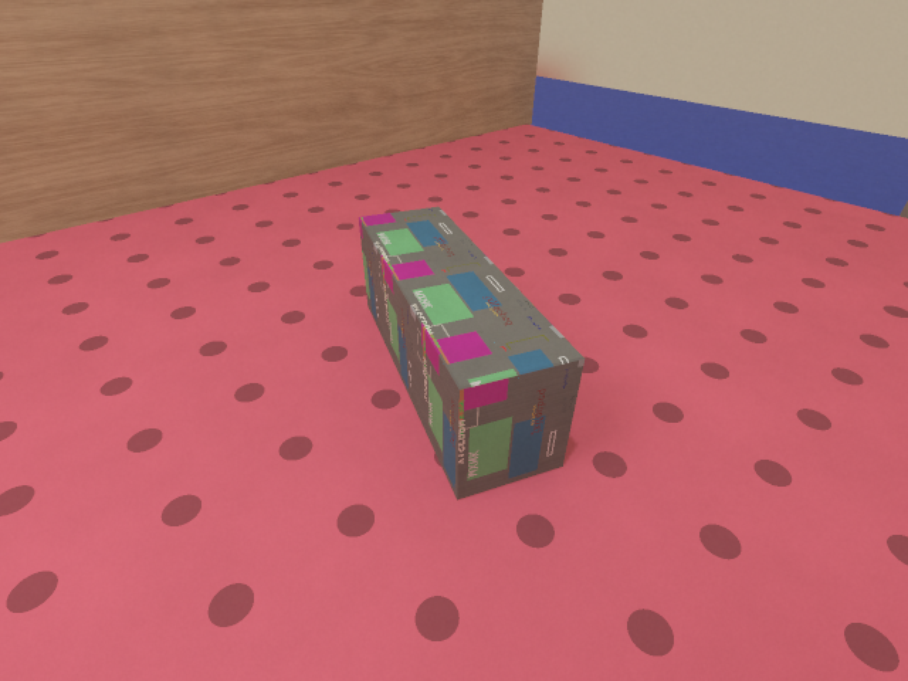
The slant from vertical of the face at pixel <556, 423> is 0 deg.
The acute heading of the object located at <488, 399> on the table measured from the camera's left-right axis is 69 deg.
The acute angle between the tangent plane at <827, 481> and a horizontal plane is 0 deg.
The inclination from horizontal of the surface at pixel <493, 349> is 0 deg.
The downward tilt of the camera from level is 36 deg.
